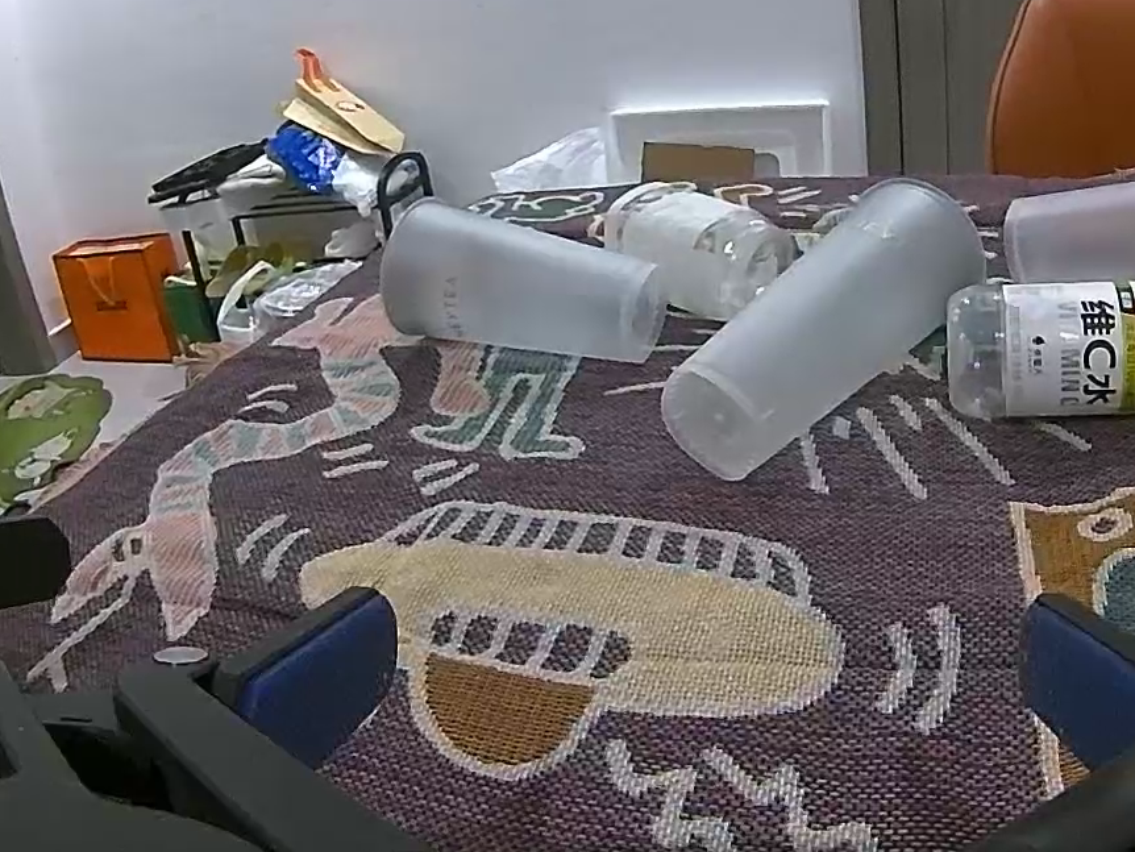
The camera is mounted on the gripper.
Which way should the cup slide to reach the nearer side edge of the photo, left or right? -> right
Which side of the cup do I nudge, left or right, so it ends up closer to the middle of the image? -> right
